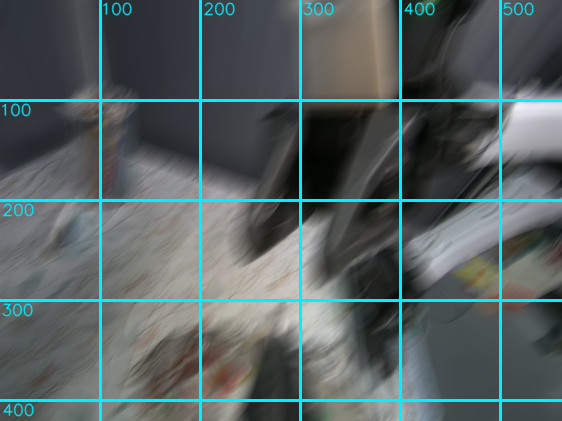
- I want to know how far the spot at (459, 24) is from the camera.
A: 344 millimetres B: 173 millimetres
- B: 173 millimetres
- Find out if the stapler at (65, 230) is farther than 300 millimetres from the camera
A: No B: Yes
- B: Yes
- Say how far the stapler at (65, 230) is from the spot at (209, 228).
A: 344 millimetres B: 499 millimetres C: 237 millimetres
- C: 237 millimetres
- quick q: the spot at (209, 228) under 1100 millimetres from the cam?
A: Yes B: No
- A: Yes
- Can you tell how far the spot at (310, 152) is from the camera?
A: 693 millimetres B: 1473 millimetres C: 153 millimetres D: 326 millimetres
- C: 153 millimetres
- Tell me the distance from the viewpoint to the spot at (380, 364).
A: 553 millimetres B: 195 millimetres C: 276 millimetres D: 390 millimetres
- D: 390 millimetres
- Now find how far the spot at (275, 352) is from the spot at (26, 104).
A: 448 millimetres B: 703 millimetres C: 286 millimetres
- B: 703 millimetres
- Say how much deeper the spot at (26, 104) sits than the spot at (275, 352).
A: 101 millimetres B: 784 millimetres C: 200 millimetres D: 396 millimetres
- D: 396 millimetres
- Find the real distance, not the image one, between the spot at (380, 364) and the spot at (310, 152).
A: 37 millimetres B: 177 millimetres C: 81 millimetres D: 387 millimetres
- D: 387 millimetres
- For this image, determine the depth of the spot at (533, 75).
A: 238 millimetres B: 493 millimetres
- B: 493 millimetres
